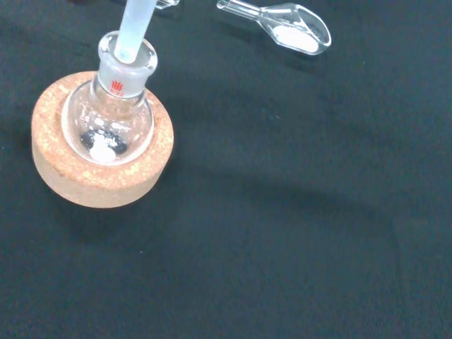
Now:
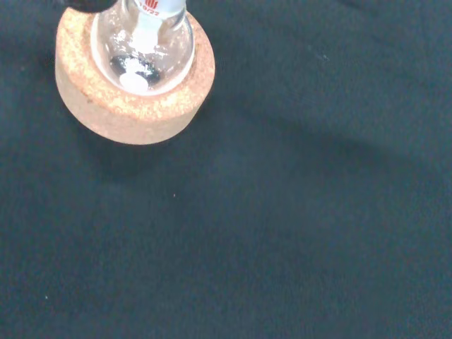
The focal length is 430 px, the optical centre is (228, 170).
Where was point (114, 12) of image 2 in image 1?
[83, 96]
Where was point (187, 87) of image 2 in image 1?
[149, 156]
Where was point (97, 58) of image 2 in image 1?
[68, 137]
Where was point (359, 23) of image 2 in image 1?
[308, 85]
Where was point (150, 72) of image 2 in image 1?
[117, 144]
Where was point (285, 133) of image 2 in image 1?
[243, 187]
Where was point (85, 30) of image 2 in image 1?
[56, 113]
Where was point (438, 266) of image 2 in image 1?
[390, 302]
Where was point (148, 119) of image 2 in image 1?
[114, 187]
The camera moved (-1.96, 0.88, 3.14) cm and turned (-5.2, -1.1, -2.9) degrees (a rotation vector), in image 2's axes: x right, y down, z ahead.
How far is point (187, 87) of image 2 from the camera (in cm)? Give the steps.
Same point in image 1: (149, 156)
Lens distortion: small
Without the rotation = (149, 156) rotated by (5.2, 1.1, 2.9) degrees = (159, 113)
Disparity in x = 159 − 187 = -28 px
Pixels from centre = 159 − 228 = -69 px
Depth = (focal length × move right − pixels from centre × move ahead) / disparity = (430 × (-1.96) − (-69) × 3.14) / (-28) = (-842.8 − (-216.66)) / (-28) = -626.14 / (-28) = 22.4 cm
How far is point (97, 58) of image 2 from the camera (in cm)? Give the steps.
Same point in image 1: (68, 137)
Lens distortion: small
Without the rotation = (68, 137) rotated by (5.2, 1.1, 2.9) degrees = (78, 90)
Disparity in y = 90 − 58 = 32 px
Pixels from centre = 90 − 170 = -80 px
Depth = (focal length × move down − pixels from centre × move ahead) / disparity = (430 × 0.88 − (-80) × 3.14) / 32 = (378.4 − (-251.2)) / 32 = 629.6 / 32 = 19.7 cm
